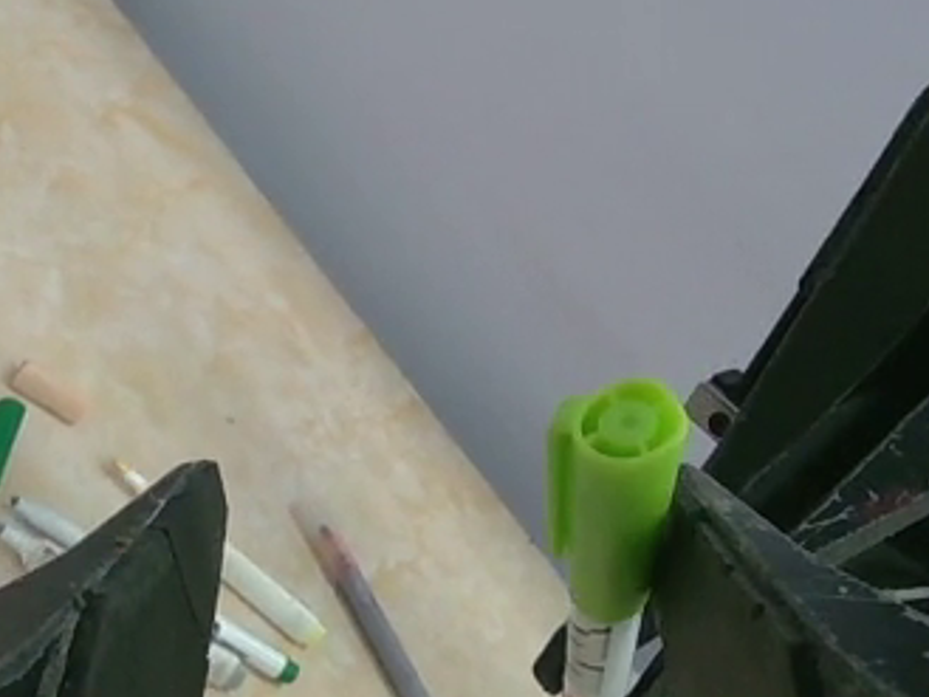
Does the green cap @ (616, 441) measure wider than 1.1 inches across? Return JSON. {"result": false}
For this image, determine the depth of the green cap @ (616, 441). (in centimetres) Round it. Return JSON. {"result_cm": 12}
